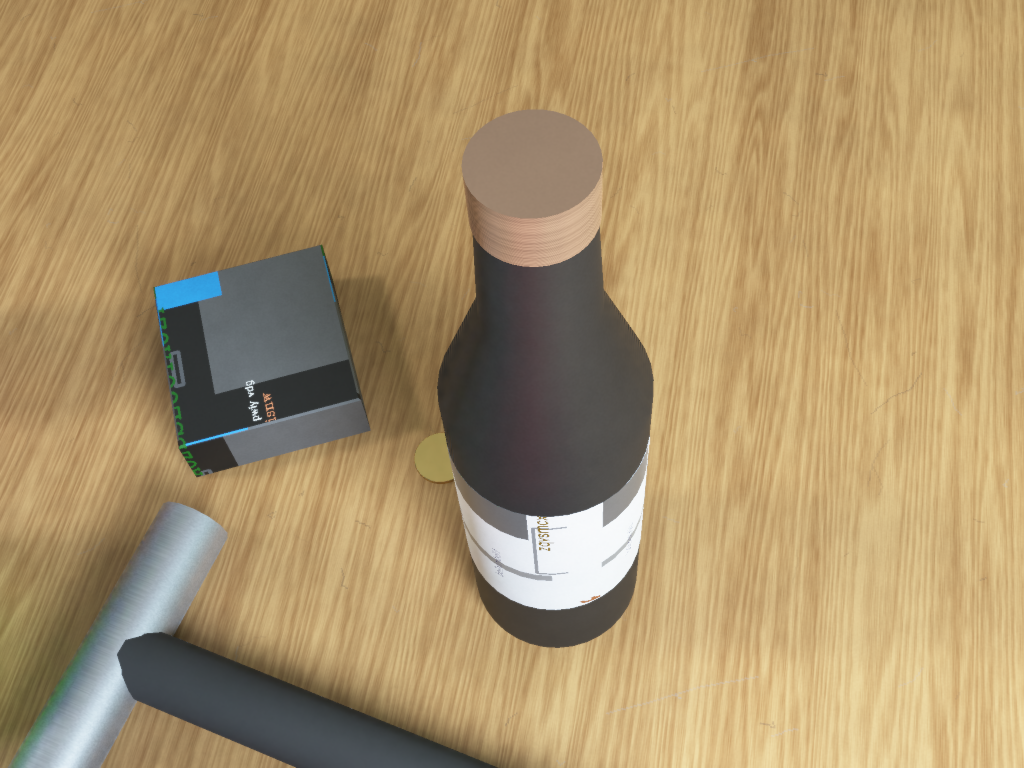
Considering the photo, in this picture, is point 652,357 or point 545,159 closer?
point 545,159

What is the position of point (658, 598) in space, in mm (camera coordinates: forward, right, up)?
(454, 54, -79)

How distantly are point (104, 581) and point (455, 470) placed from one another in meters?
0.18

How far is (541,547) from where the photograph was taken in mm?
367

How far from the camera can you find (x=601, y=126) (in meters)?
0.57

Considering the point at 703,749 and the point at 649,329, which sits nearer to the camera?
the point at 703,749

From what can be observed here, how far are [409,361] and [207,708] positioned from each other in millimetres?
163

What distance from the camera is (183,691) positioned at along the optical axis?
1.382 feet

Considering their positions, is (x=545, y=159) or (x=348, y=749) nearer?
(x=545, y=159)

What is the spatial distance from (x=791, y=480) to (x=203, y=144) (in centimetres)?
30.9

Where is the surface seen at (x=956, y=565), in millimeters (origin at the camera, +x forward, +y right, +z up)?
(455, 163, -67)

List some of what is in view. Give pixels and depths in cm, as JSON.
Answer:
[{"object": "box", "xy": [258, 361], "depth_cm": 48.4}]

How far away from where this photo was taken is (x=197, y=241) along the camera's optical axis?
54.9 centimetres

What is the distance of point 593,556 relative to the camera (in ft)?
1.25

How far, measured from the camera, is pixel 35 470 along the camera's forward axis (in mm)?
495

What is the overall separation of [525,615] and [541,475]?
0.11m

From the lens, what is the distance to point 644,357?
0.34 meters

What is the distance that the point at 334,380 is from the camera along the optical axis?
478mm
